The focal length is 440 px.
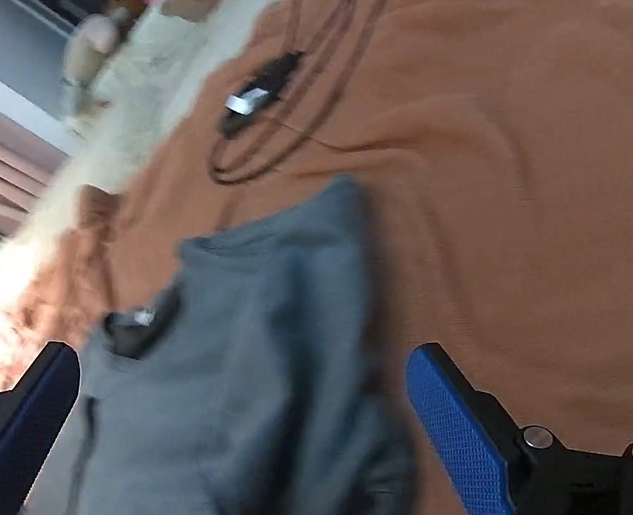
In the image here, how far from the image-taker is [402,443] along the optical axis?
0.169 metres

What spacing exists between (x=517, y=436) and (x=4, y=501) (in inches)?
3.83

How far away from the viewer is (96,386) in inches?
15.69

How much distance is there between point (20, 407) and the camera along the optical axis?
71mm

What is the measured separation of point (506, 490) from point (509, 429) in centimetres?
1.4

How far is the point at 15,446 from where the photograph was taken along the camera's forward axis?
6.5 cm

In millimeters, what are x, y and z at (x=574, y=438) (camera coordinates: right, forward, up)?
(84, 117, -58)

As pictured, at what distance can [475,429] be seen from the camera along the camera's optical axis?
81mm

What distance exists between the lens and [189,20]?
124.5cm

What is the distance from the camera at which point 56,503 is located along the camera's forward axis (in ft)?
1.063

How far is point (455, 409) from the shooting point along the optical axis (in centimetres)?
9.0

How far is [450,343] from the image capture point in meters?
0.176

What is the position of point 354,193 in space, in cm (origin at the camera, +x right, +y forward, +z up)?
(2.4, 27.3, 3.9)

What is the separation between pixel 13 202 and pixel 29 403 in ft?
5.769

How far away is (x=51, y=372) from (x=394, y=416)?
0.454ft

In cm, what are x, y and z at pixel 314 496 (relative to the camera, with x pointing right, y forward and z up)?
(0.2, 17.4, -10.3)
